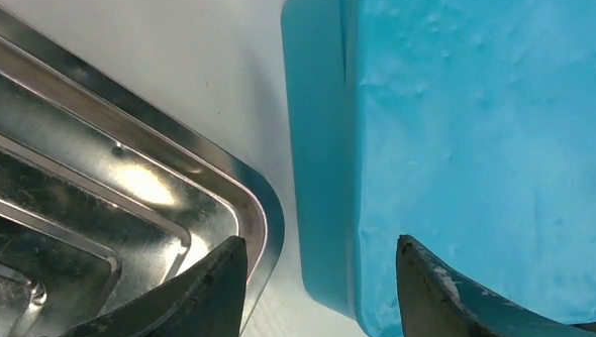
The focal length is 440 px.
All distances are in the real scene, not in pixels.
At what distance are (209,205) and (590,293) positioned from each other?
20.1 cm

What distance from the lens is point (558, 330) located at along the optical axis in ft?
0.220

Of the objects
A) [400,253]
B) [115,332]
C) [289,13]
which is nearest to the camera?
[115,332]

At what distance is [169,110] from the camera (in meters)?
0.207

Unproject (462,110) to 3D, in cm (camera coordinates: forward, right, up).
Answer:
(19.1, 7.3, 2.6)

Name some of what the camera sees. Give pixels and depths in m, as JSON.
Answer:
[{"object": "teal box lid", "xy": [517, 127], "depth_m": 0.196}]

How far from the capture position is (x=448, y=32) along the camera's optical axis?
185 mm

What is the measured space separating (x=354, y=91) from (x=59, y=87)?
0.394 feet

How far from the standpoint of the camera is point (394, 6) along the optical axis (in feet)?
0.590

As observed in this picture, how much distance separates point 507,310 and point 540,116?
147 millimetres

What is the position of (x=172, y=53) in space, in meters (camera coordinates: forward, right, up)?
(0.207, -0.058, 0.053)

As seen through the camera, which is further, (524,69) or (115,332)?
(524,69)

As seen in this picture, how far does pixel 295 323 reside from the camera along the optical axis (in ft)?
0.803

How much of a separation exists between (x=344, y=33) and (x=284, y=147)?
0.073m

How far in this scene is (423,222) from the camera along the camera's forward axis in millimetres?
197

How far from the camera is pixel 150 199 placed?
20.2 cm

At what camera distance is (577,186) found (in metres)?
0.204

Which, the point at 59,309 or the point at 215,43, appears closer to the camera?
the point at 59,309
